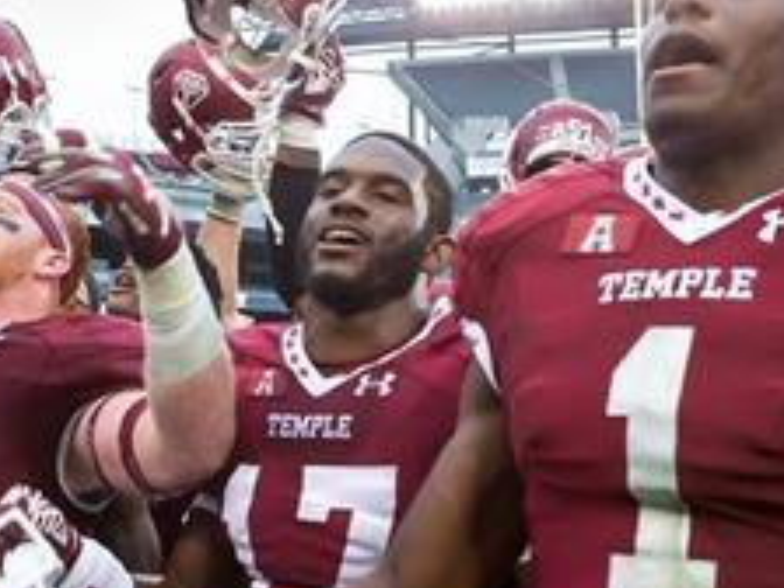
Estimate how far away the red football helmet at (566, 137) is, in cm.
439.1
